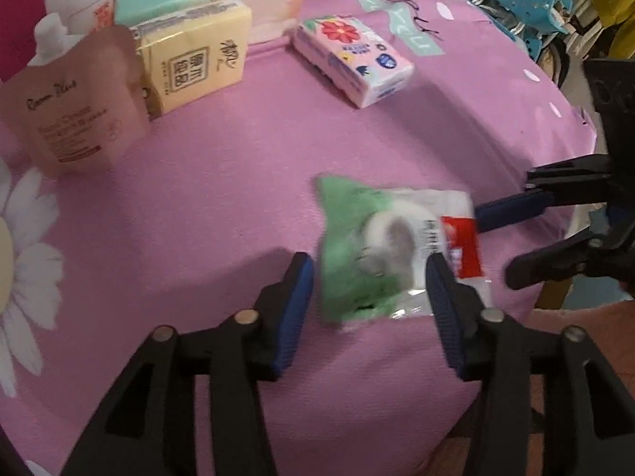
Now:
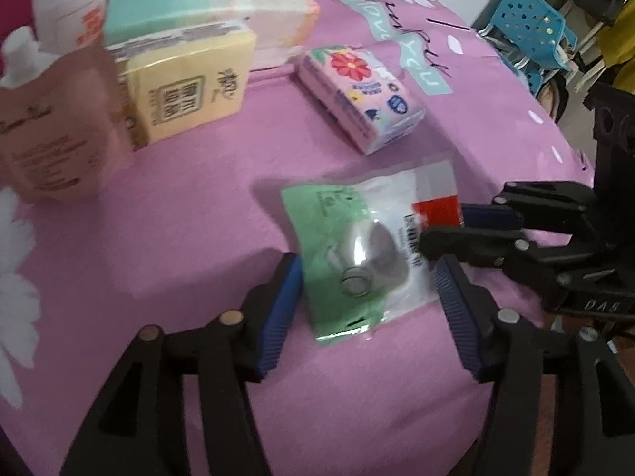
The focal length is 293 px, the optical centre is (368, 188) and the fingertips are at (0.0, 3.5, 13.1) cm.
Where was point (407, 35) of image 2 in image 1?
[396, 5]
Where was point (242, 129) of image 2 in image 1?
[246, 96]
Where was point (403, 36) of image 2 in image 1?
[392, 6]
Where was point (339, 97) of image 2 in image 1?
[332, 58]
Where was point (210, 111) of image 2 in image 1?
[216, 80]
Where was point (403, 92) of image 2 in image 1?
[391, 51]
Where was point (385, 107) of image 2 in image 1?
[374, 64]
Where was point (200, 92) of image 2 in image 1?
[206, 62]
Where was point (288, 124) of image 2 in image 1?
[288, 90]
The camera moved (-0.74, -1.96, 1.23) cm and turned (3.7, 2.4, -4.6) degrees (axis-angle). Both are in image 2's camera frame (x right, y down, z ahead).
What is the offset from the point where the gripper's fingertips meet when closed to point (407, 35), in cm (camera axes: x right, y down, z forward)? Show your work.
In image 1: (396, 5)
Lens distortion: too large to triangulate
Depth ≈ 27.8 cm
Right of the camera ≈ 4.1 cm
Down from the camera ≈ -16.2 cm
From the fingertips = (right, down, depth) - fingertips = (4.1, -16.2, 27.8) - (0.0, 3.5, 13.1) = (4.1, -19.7, 14.7) cm
Between the fingers? no
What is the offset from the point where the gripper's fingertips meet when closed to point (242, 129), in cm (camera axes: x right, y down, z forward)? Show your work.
In image 1: (246, 96)
Lens distortion: too large to triangulate
Depth ≈ 14.6 cm
Right of the camera ≈ -6.8 cm
Down from the camera ≈ -3.2 cm
From the fingertips = (right, down, depth) - fingertips = (-6.8, -3.2, 14.6) - (0.0, 3.5, 13.1) = (-6.8, -6.7, 1.5) cm
Between the fingers? no
